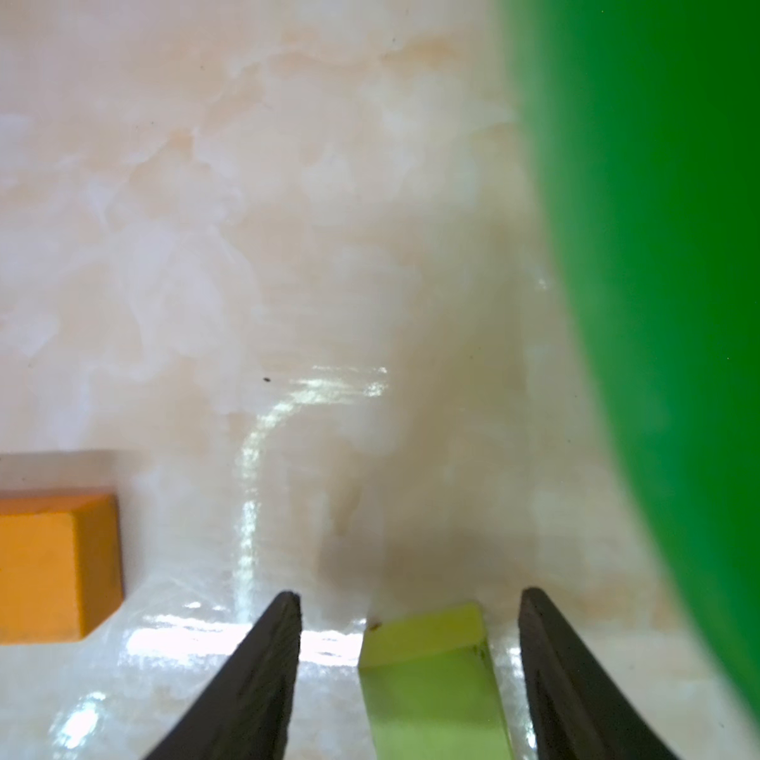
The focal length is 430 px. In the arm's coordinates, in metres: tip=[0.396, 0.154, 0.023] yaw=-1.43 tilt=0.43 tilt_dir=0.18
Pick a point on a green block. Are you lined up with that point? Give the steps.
Green block: pixel (430, 684)
Where the gripper would land: (405, 580)
Offset right in the image ≈ 0.006 m
Offset up in the image ≈ -0.012 m
Image right, in the arm's axes = (cos(yaw), sin(yaw)) = (cos(-1.43), sin(-1.43)) = (0.140, -0.990)
Image up, in the arm's axes = (-sin(yaw), cos(yaw)) = (0.990, 0.140)
Move = offset right × image right + offset up × image up = 0.006 × (0.140, -0.990) + (-0.012) × (0.990, 0.140) = (-0.011, -0.008) m
Target = tip + move = (0.396, 0.154) + (-0.011, -0.008) = (0.385, 0.146) m
Distance to move = √((-0.011)² + (-0.008)²) = 0.014 m
Lined up (within 0.02 m)? 0.014 < 0.02, so yes
